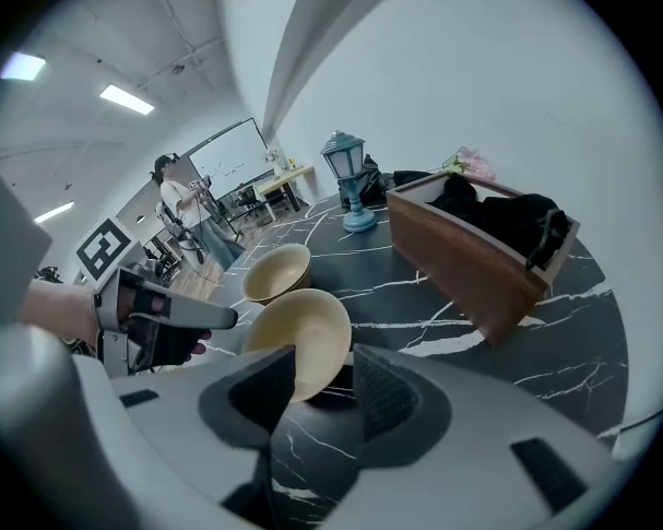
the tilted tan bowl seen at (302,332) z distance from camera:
18.6 cm
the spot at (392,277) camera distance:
22.3 cm
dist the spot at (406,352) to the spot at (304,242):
30.5 cm
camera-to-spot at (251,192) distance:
295.4 cm
